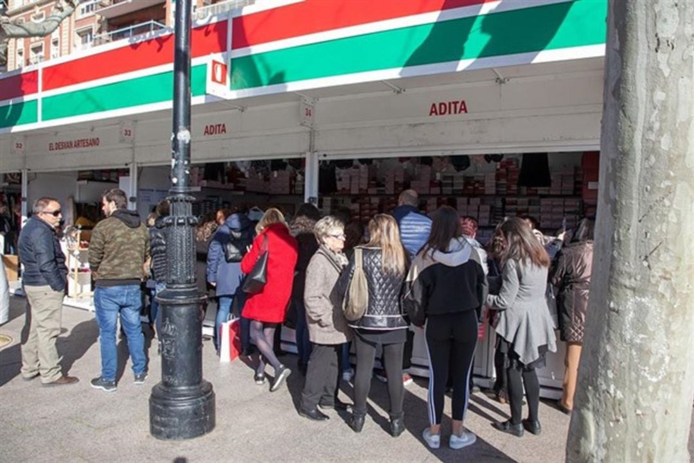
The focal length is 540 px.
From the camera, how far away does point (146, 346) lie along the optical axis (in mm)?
6379

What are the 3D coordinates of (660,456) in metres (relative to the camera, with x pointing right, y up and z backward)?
(1.20, -0.87, -2.06)

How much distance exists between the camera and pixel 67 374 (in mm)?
5297

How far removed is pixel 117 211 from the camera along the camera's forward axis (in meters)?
4.81

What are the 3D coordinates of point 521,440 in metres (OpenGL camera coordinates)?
(1.28, -1.53, -3.93)

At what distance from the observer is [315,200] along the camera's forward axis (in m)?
7.34

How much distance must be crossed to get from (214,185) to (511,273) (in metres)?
7.40

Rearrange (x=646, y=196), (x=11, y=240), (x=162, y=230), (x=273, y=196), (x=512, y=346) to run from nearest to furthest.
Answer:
(x=646, y=196) < (x=512, y=346) < (x=162, y=230) < (x=273, y=196) < (x=11, y=240)

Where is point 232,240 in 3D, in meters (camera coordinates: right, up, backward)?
(-1.27, -0.10, -5.96)

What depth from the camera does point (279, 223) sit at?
16.4 feet

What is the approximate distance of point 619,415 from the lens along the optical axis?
2.07m

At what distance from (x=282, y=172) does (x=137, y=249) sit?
5593 mm

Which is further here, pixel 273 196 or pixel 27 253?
pixel 273 196

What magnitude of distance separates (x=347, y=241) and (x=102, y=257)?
2230 mm

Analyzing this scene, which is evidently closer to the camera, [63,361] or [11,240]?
[63,361]

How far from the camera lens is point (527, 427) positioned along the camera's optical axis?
4.08 meters

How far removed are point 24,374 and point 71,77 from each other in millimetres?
5080

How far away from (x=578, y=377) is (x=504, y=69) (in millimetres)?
3713

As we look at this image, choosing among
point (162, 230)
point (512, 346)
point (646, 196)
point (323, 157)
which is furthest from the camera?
point (323, 157)

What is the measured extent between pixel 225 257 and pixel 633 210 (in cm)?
468

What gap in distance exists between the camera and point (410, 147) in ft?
21.9

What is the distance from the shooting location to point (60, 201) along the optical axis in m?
11.6

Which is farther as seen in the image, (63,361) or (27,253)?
(63,361)
